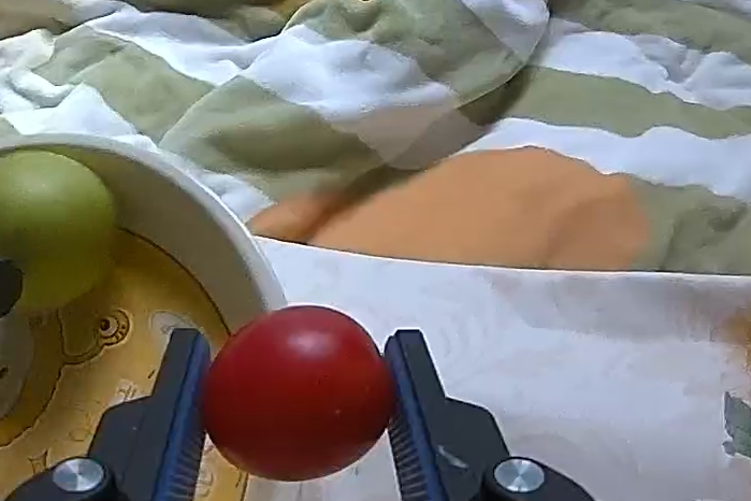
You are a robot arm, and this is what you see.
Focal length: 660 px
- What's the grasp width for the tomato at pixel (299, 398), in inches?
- 1.3 in.
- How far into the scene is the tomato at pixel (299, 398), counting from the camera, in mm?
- 102 mm.
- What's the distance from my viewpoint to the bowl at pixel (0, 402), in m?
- 0.199 m.
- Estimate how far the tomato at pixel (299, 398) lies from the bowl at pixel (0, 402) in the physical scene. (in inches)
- 5.7 in.
